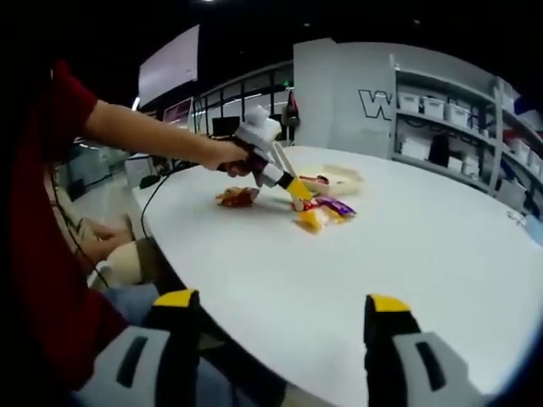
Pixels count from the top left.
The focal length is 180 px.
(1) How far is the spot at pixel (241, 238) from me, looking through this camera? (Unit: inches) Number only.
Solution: 10.2
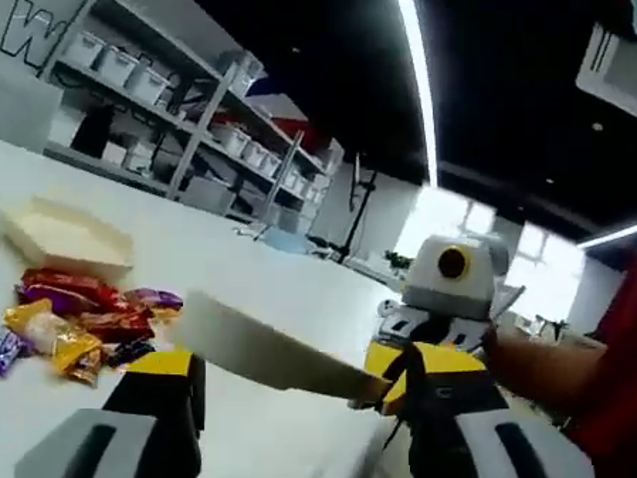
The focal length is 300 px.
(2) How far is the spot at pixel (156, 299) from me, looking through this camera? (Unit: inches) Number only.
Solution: 11.2
